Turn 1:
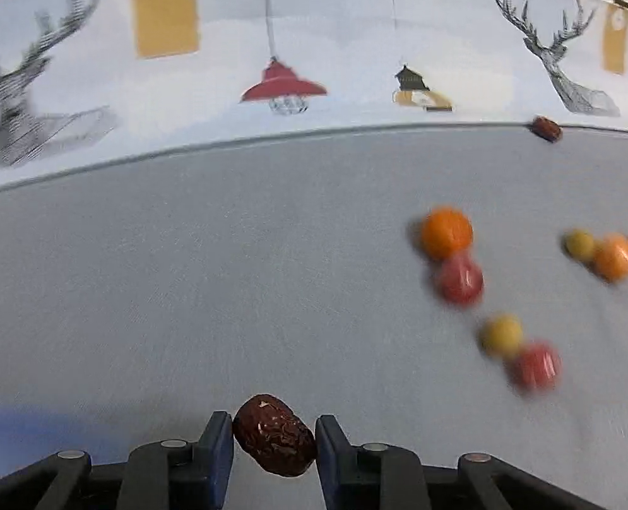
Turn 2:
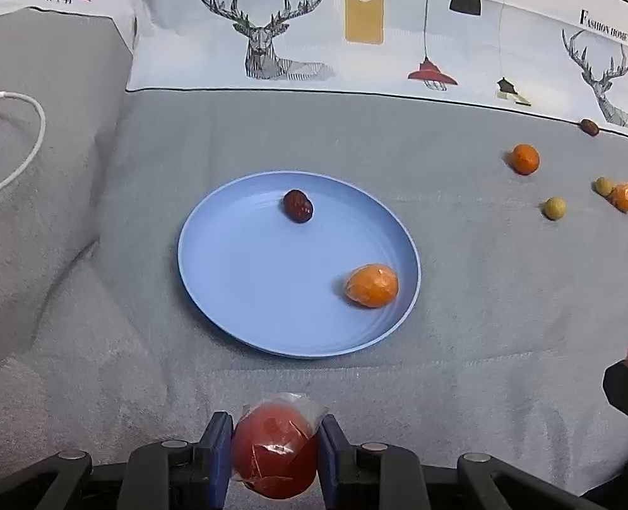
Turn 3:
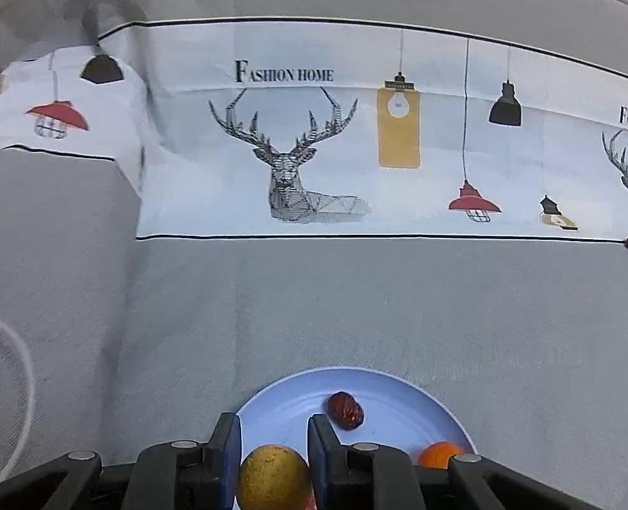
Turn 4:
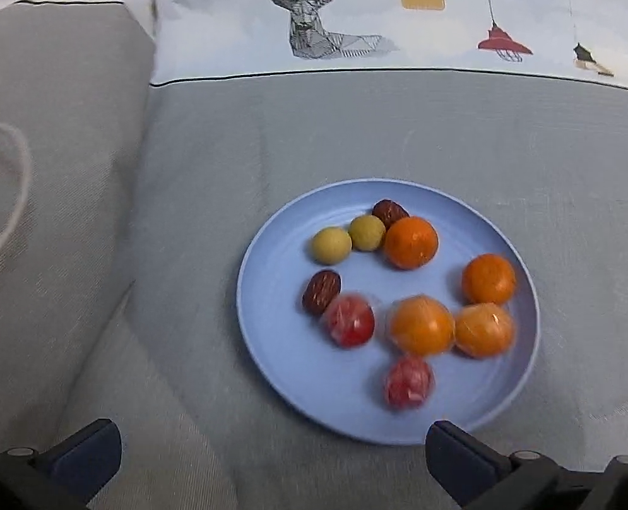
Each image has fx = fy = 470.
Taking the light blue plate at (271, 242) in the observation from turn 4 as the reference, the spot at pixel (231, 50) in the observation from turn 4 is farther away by 19.2 centimeters.
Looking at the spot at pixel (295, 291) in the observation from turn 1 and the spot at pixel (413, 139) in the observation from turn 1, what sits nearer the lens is the spot at pixel (295, 291) in the observation from turn 1.
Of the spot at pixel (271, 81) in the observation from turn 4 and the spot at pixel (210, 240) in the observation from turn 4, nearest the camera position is the spot at pixel (210, 240) in the observation from turn 4.
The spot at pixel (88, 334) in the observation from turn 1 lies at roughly 25.4 centimeters from the camera.
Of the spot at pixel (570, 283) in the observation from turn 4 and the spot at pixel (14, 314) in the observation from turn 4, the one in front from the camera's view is the spot at pixel (14, 314) in the observation from turn 4.
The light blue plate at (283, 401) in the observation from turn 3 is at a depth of 35.1 centimeters.
